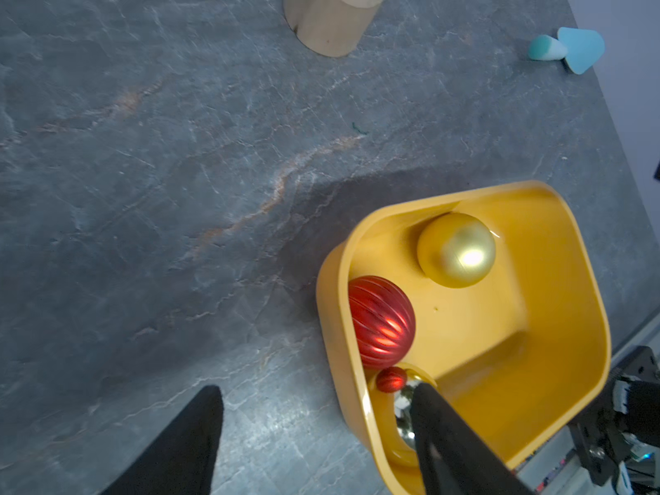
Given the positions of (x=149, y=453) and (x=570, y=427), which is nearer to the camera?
(x=149, y=453)

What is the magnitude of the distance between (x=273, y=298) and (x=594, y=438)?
1.237 ft

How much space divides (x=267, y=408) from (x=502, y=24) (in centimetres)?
52.2

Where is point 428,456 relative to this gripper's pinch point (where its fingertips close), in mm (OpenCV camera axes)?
(31, 0, -23)

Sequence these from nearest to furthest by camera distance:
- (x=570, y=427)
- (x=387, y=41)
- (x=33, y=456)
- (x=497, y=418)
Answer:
(x=33, y=456), (x=497, y=418), (x=387, y=41), (x=570, y=427)

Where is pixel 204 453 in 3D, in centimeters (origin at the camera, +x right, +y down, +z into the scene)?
(-3.8, 5.9, 8.3)

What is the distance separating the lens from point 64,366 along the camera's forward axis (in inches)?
5.58

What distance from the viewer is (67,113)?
0.159 m

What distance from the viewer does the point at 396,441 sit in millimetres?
170

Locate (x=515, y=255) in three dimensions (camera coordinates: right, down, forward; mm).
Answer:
(186, 7, 296)

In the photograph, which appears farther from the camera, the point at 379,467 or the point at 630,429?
the point at 630,429

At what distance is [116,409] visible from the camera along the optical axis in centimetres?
14.9

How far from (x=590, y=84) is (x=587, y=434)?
1.626ft

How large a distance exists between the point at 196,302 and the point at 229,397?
0.198ft

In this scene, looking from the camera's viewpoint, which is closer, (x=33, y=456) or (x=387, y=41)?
(x=33, y=456)

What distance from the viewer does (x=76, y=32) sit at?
167 mm

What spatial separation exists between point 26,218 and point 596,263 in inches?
23.02

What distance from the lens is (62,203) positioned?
152 millimetres

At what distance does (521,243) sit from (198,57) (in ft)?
1.076

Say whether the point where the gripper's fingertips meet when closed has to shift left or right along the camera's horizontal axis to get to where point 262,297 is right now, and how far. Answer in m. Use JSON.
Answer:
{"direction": "left", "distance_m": 0.042}

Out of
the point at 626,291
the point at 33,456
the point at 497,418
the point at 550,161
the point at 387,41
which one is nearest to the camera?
the point at 33,456

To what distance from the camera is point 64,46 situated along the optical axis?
0.536 ft

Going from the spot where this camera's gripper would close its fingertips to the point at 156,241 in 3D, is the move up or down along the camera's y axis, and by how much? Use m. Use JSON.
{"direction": "up", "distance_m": 0.053}

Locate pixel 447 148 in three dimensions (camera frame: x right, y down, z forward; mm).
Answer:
(123, -99, 304)

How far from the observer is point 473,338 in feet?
0.887

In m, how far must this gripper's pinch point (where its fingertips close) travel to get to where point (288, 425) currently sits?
0.115

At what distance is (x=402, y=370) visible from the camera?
0.192 metres
